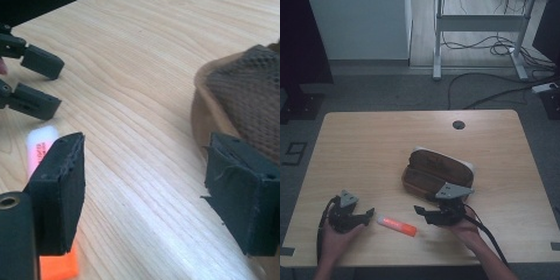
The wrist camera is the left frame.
<question>Based on this photo, what's the distance between the marker at 41,143 and the point at 200,264? In meters, please.</question>
<answer>The straight-line distance between the marker at 41,143 and the point at 200,264 is 0.139 m.</answer>
<question>How far into the scene is the point at 38,68, counting from the camera? In meters, please.</question>
<answer>The distance from the camera to the point at 38,68 is 0.279 m.</answer>
<question>Quick one: depth of the marker at 41,143? In meters, please.</question>
<answer>In camera coordinates, the marker at 41,143 has a depth of 0.205 m.</answer>
<question>Find the real distance, not the image one, between the point at 169,116 and the point at 81,152. In meters, please.</question>
<answer>The point at 81,152 lies at a distance from the point at 169,116 of about 0.147 m.</answer>
<question>For this image, determine the depth of the point at 36,149. In meters, please.</question>
<answer>From the lens, the point at 36,149 is about 0.201 m away.</answer>
<question>What is the distance between the camera and the point at 43,87? In meters, please.</question>
<answer>From the viewpoint of this photo, the point at 43,87 is 0.284 m away.</answer>
